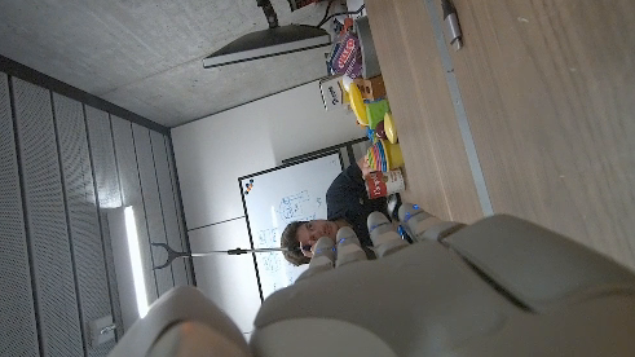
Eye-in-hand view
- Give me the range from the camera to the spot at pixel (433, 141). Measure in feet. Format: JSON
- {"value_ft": 1.2}
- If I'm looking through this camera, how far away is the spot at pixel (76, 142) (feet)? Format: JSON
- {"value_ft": 4.8}
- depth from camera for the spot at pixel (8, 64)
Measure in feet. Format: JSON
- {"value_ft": 4.0}
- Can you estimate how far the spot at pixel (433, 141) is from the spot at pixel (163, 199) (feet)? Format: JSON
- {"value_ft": 7.1}
